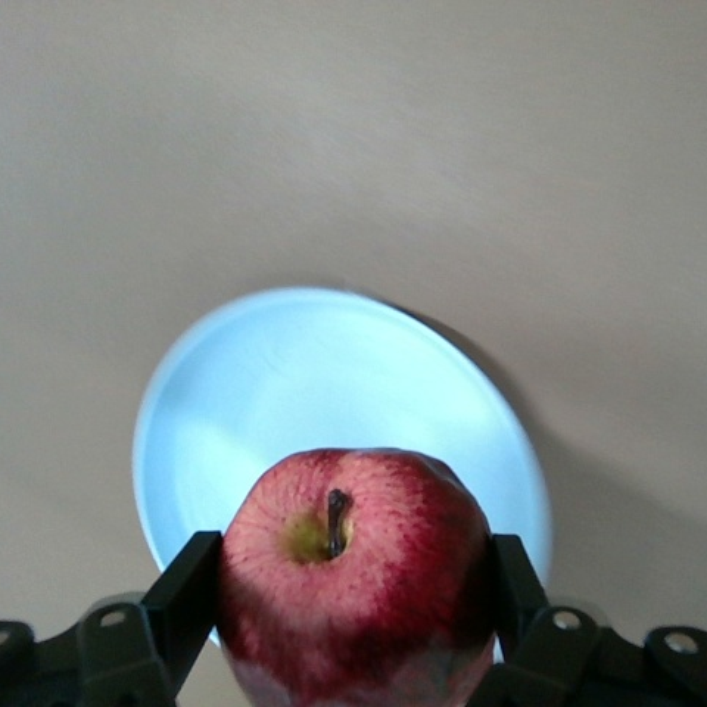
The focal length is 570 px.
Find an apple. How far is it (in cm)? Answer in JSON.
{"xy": [355, 578], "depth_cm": 12.1}
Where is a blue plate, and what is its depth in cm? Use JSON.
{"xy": [293, 368], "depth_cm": 26.7}
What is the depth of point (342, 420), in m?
0.266
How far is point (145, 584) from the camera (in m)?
0.328
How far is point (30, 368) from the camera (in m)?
0.327
